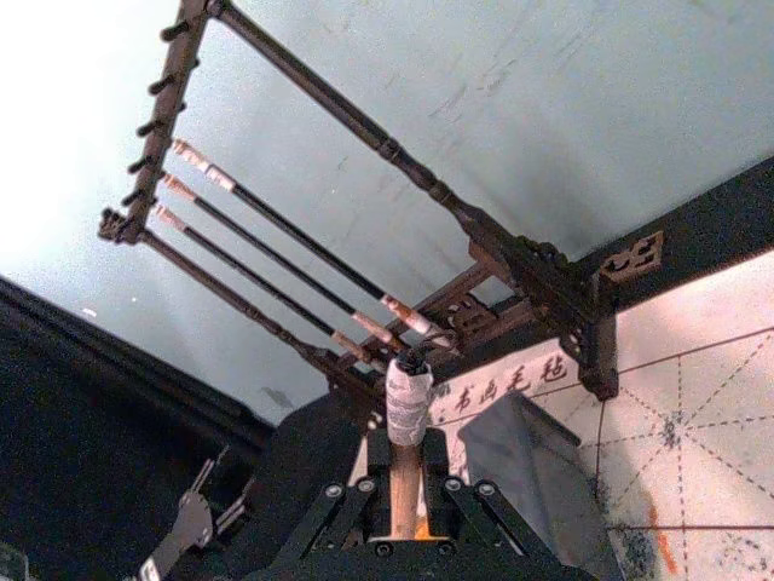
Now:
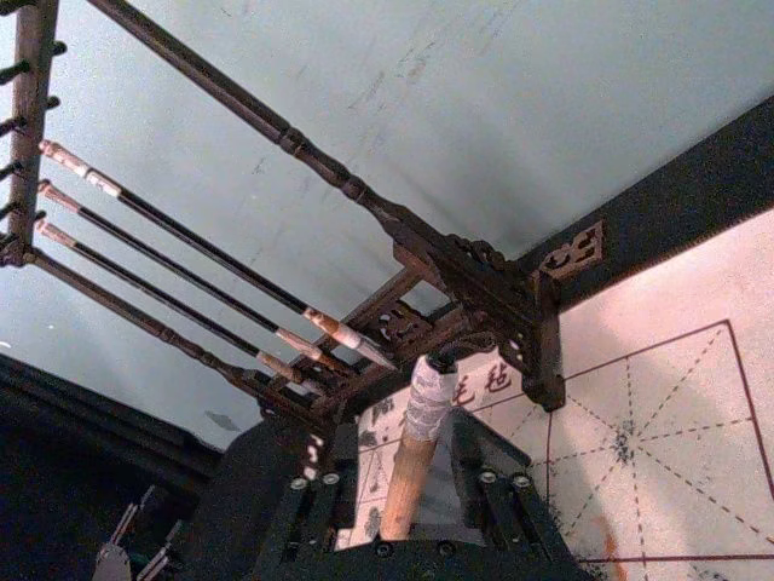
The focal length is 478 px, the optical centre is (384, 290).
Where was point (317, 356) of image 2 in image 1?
[388, 339]
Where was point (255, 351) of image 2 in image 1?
[331, 331]
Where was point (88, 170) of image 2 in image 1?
[209, 165]
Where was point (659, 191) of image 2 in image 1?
[721, 205]
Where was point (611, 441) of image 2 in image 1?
[659, 428]
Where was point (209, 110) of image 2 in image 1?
[302, 113]
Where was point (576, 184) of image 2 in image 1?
[639, 194]
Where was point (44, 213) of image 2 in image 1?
[157, 199]
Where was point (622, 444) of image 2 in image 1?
[669, 431]
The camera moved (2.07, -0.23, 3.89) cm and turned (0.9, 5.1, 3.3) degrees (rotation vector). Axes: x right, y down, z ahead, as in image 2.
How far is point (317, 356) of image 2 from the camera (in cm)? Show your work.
In image 1: (388, 339)
Lens distortion: small
Without the rotation = (388, 339) rotated by (-0.9, -5.1, -3.3) degrees = (348, 348)
Disparity in x = 348 - 317 = 31 px
Pixels from centre = 348 - 384 = -36 px
Depth = (focal length * move right - pixels from centre * move ahead) / disparity = (478 * 2.07 - (-36) * 3.89) / 31 = (989.46 - (-140.04)) / 31 = 1129.5 / 31 = 36.4 cm
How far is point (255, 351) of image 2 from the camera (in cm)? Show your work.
In image 1: (331, 331)
Lens distortion: small
Without the rotation = (331, 331) rotated by (-0.9, -5.1, -3.3) degrees = (290, 343)
Disparity in x = 290 - 255 = 35 px
Pixels from centre = 290 - 384 = -94 px
Depth = (focal length * move right - pixels from centre * move ahead) / disparity = (478 * 2.07 - (-94) * 3.89) / 35 = (989.46 - (-365.66)) / 35 = 1355.12 / 35 = 38.7 cm
